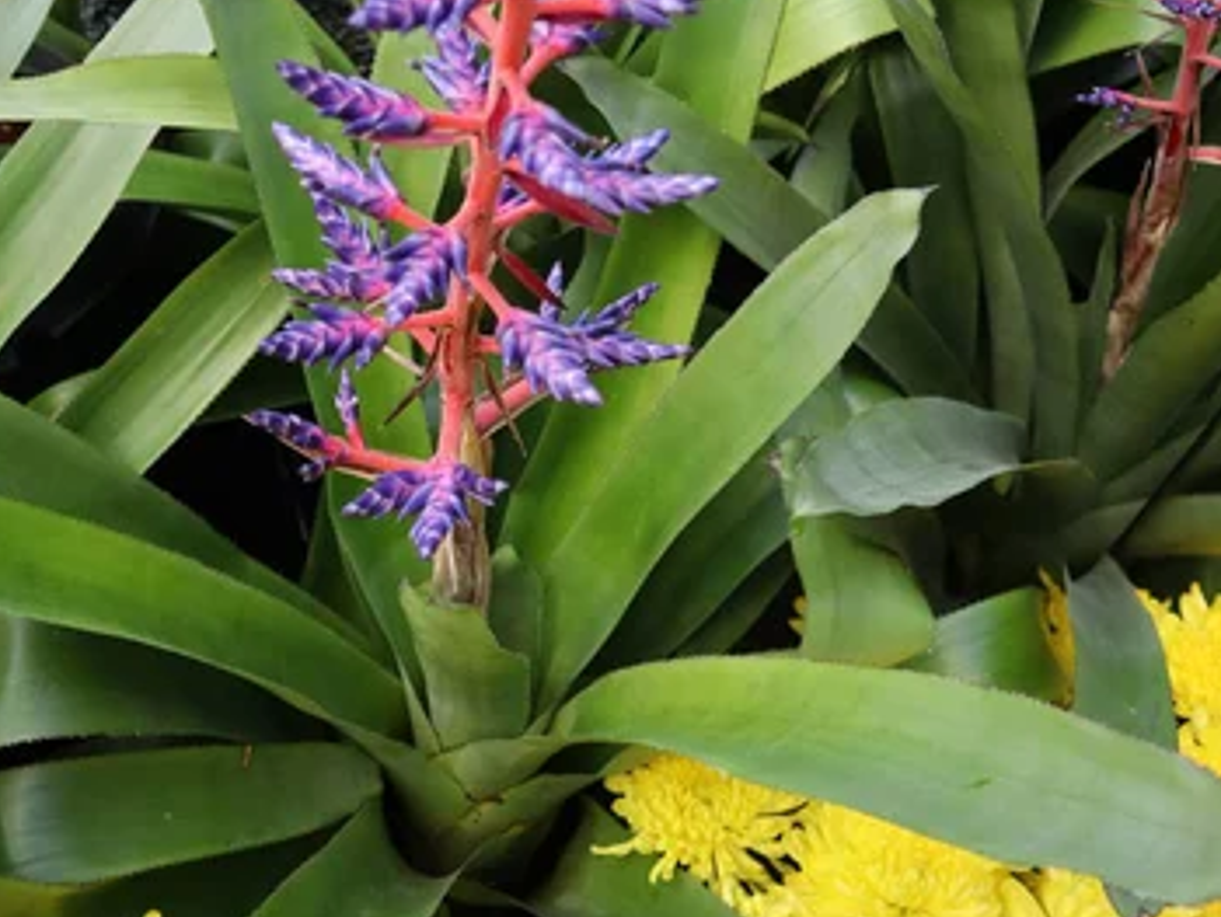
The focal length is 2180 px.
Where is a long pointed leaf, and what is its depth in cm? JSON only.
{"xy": [713, 427], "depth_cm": 86.5}
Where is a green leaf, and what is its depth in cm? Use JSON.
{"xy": [702, 85], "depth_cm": 96.4}
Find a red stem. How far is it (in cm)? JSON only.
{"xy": [497, 109], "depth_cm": 66.8}
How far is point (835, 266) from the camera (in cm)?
86.8
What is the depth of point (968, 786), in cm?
73.0
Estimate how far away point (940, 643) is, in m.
0.926
